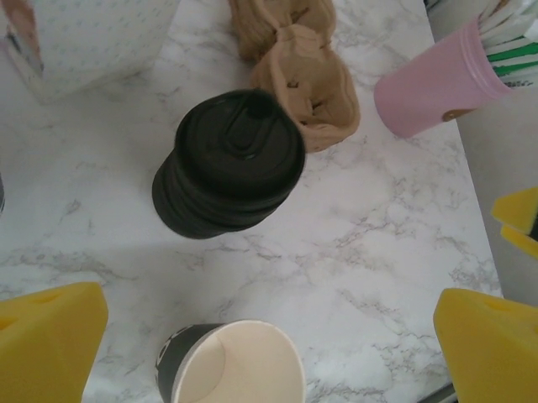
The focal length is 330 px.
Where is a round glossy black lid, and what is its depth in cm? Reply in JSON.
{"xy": [238, 142], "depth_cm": 20.7}
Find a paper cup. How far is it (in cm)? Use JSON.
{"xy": [244, 361], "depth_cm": 27.9}
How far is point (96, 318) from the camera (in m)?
0.090
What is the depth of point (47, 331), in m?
0.072
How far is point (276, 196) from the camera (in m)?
0.212
